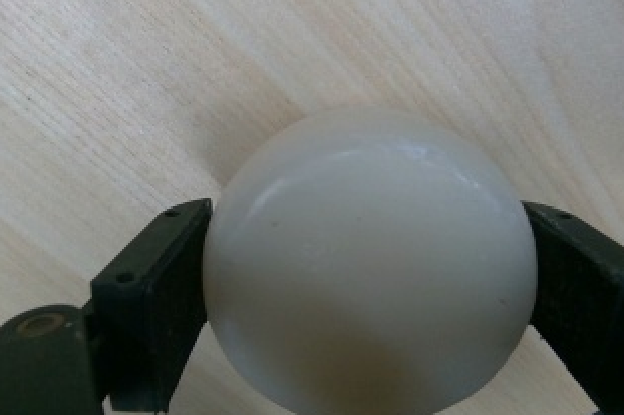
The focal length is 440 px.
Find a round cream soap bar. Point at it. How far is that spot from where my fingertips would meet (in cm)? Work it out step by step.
Where the fingertips would meet: at (358, 225), depth: about 11.2 cm
Round cream soap bar: at (370, 265), depth: about 6.8 cm
Ahead = object depth - fingertip depth = 6.8 - 11.2 = -4.4 cm
Right of the fingertips: about -0.2 cm
Down from the fingertips: about 0.4 cm
Total distance = sqrt(ahead^2 + right^2 + down^2) = sqrt((-4.4)^2 + (-0.2)^2 + 0.4^2) = 4.4 cm
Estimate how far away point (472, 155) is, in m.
0.070
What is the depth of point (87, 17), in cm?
10.5
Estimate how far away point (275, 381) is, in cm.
7.5
